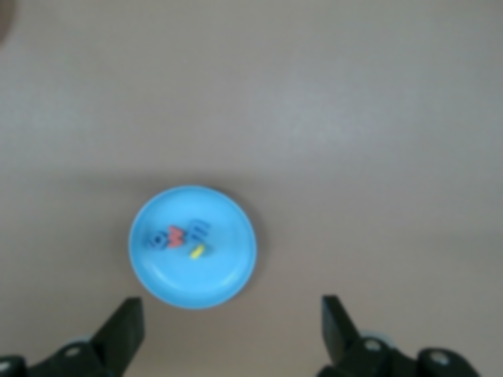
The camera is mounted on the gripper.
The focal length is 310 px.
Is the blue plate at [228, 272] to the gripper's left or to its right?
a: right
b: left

b

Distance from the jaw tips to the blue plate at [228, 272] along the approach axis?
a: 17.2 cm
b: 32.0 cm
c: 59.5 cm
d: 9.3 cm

b

